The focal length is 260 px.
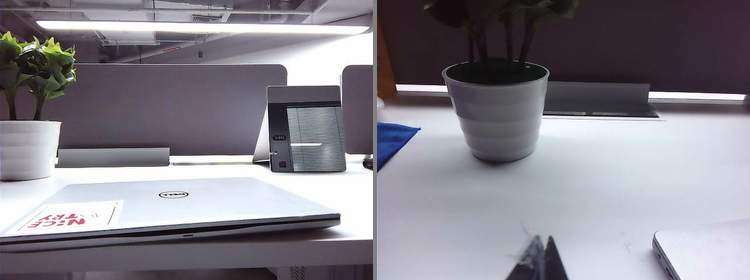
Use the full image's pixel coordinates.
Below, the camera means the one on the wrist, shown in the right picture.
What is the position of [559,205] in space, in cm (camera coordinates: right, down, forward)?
(-1.2, 8.6, 35.1)

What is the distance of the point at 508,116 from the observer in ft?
1.268

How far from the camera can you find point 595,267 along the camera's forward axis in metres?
0.272

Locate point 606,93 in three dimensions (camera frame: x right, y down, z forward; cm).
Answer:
(10.0, -12.3, 69.1)

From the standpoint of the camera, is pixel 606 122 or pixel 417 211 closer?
pixel 417 211

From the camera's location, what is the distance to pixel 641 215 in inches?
13.39

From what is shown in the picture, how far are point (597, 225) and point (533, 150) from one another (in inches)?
7.80

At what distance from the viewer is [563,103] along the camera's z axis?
0.693m

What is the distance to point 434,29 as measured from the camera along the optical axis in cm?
64.4

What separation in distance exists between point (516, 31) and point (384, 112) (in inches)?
14.09

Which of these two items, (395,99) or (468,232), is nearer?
(468,232)

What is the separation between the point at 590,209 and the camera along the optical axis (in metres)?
0.346

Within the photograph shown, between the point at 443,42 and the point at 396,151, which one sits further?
the point at 443,42

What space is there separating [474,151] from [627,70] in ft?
1.504

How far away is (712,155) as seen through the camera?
0.481m

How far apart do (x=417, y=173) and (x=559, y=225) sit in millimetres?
238

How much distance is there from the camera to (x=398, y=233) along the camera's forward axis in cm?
30.2
